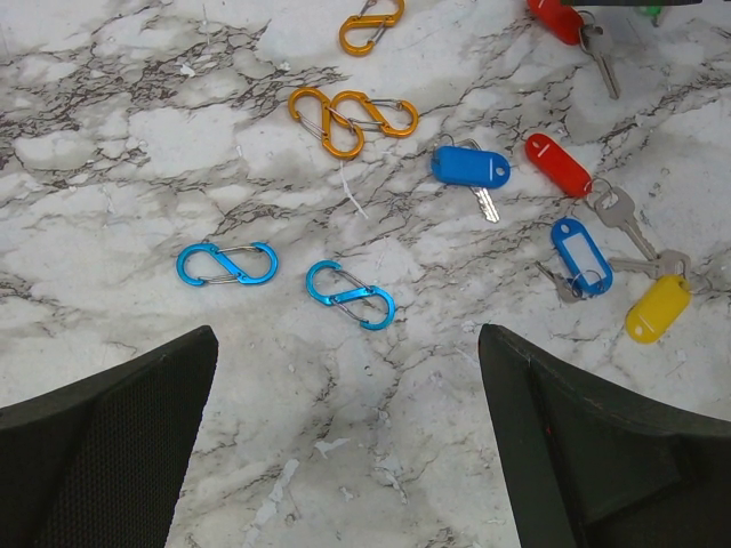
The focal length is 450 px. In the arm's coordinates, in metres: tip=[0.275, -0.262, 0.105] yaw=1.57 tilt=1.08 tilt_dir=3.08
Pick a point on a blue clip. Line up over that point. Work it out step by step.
Blue clip: pixel (363, 291)
Spot straight below the gripper: (335, 349)
Offset right in the image ~ 0.014 m
Offset up in the image ~ 0.030 m
Image right, in the arm's axes = (cos(yaw), sin(yaw)) = (cos(1.57), sin(1.57)) = (0.001, 1.000)
Image up, in the arm's axes = (-sin(yaw), cos(yaw)) = (-1.000, 0.001)
Move = offset right * image right + offset up * image up = 0.014 * (0.001, 1.000) + 0.030 * (-1.000, 0.001) = (-0.030, 0.014) m
Target = tip + move = (0.275, -0.262) + (-0.030, 0.014) = (0.245, -0.248) m
Distance to move = sqrt((-0.030)**2 + 0.014**2) = 0.033 m
Lined up before moving (within 0.02 m)? 0.033 >= 0.02, so no
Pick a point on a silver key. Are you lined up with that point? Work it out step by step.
Silver key: pixel (618, 216)
Spot straight below the gripper: (335, 349)
Offset right in the image ~ 0.170 m
Offset up in the image ~ 0.079 m
Image right, in the arm's axes = (cos(yaw), sin(yaw)) = (cos(1.57), sin(1.57)) = (0.001, 1.000)
Image up, in the arm's axes = (-sin(yaw), cos(yaw)) = (-1.000, 0.001)
Move = offset right * image right + offset up * image up = 0.170 * (0.001, 1.000) + 0.079 * (-1.000, 0.001) = (-0.079, 0.170) m
Target = tip + move = (0.275, -0.262) + (-0.079, 0.170) = (0.196, -0.092) m
Distance to move = sqrt((-0.079)**2 + 0.170**2) = 0.187 m
Lined up (within 0.02 m)? 0.187 >= 0.02, so no
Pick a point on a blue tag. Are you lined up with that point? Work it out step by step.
Blue tag: pixel (455, 164)
Spot straight below the gripper: (335, 349)
Offset right in the image ~ 0.067 m
Offset up in the image ~ 0.105 m
Image right, in the arm's axes = (cos(yaw), sin(yaw)) = (cos(1.57), sin(1.57)) = (0.001, 1.000)
Image up, in the arm's axes = (-sin(yaw), cos(yaw)) = (-1.000, 0.001)
Move = offset right * image right + offset up * image up = 0.067 * (0.001, 1.000) + 0.105 * (-1.000, 0.001) = (-0.105, 0.067) m
Target = tip + move = (0.275, -0.262) + (-0.105, 0.067) = (0.170, -0.195) m
Distance to move = sqrt((-0.105)**2 + 0.067**2) = 0.125 m
Lined up (within 0.02 m)? 0.125 >= 0.02, so no
